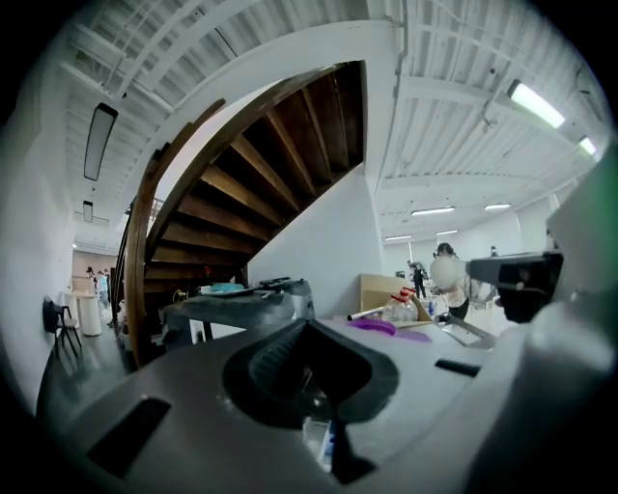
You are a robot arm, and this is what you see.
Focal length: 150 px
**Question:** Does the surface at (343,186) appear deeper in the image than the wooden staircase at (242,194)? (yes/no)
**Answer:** yes

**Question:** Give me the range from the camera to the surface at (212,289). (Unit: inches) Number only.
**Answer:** 29.8

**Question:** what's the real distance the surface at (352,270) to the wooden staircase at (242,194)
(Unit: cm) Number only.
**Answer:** 135.9

